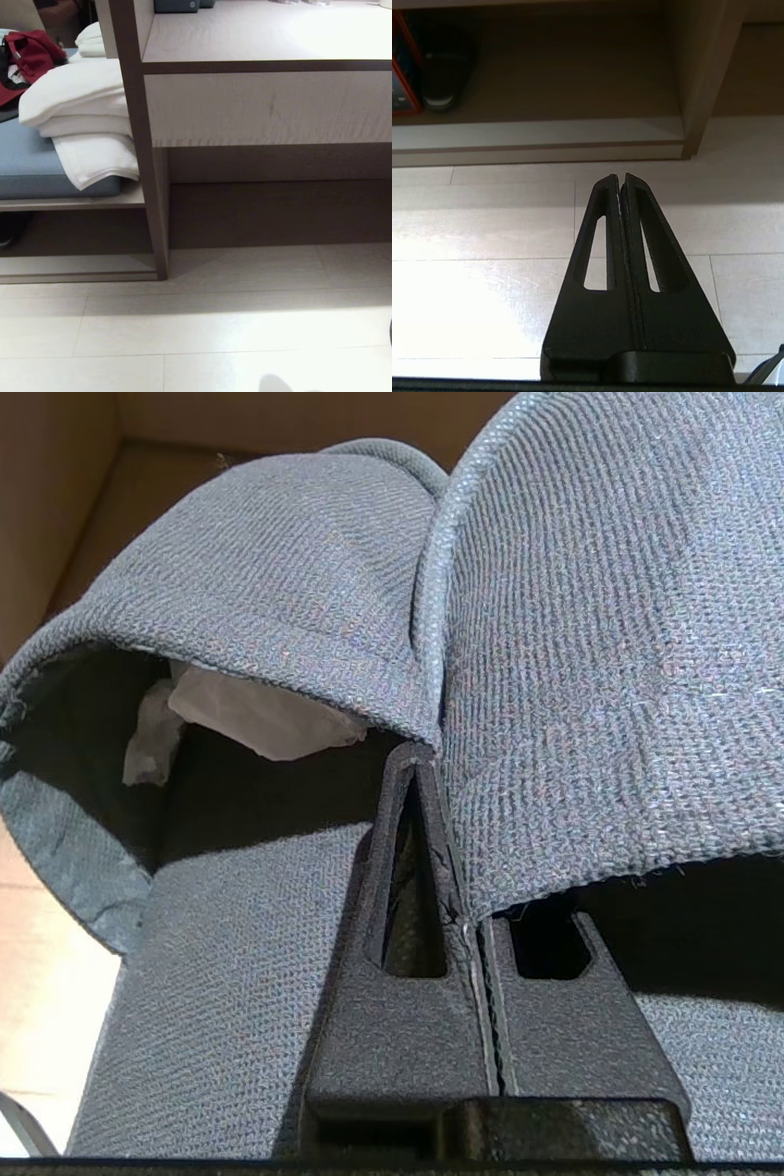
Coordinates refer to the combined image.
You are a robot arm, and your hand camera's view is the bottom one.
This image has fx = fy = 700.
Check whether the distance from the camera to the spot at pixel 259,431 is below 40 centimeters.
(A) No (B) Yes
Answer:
A
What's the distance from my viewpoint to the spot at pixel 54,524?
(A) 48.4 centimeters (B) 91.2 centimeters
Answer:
B
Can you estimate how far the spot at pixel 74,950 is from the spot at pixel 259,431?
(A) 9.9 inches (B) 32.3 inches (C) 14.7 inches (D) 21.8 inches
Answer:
B
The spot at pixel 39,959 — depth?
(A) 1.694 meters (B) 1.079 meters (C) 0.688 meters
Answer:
C
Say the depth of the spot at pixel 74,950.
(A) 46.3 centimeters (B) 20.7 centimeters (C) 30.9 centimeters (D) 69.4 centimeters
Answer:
D
